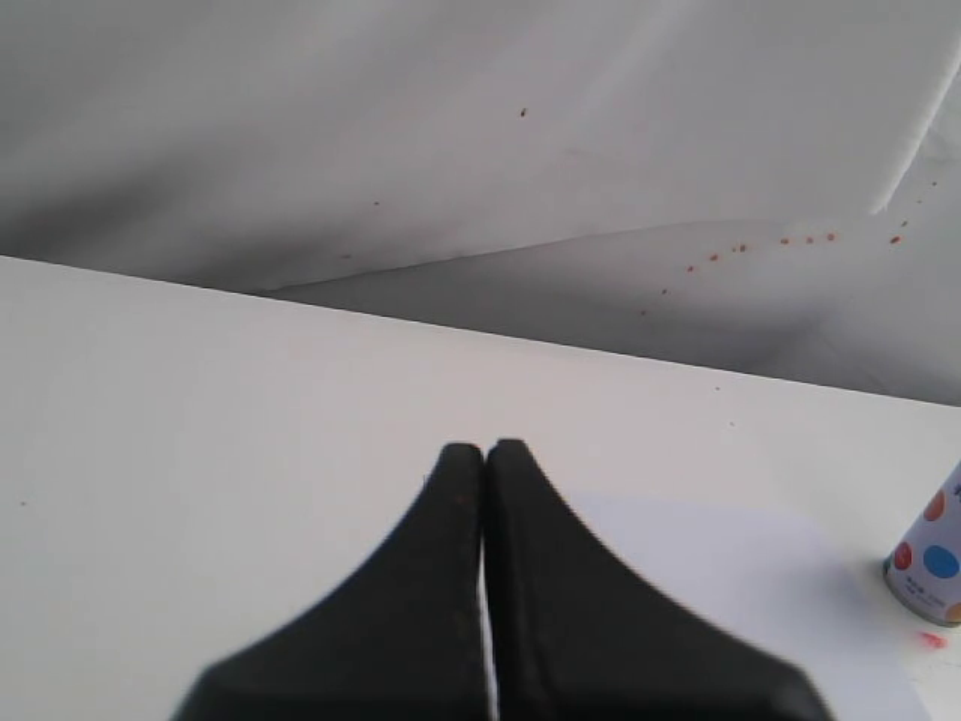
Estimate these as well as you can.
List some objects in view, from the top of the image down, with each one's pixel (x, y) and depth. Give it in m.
- white polka dot cup: [924, 571], 0.520 m
- white paper sheet: [774, 582], 0.528 m

